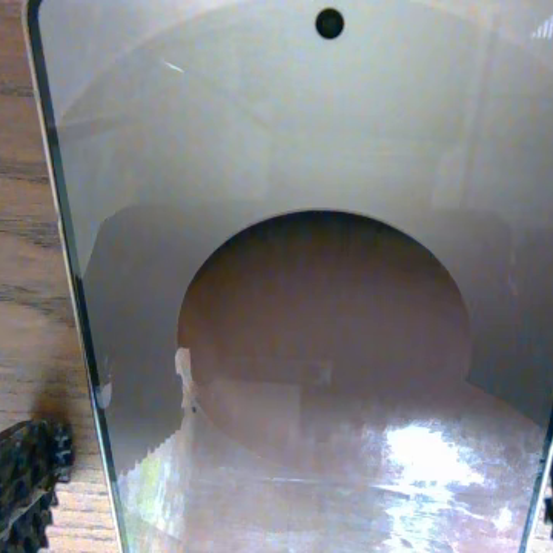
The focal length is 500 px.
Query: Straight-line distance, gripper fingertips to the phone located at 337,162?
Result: About 5.6 cm
